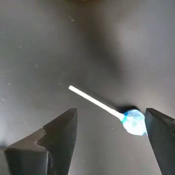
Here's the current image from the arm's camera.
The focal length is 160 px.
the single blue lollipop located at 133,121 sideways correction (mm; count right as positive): 22
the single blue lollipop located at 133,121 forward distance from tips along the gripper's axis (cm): 2.5
